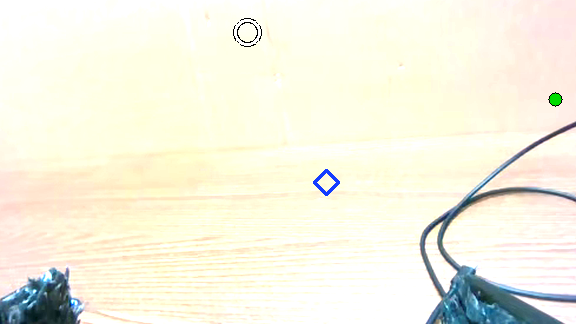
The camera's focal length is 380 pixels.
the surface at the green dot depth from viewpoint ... 54.2 cm.
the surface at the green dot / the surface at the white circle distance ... 45.5 cm.
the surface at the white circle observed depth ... 60.4 cm.
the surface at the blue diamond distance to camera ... 52.5 cm.
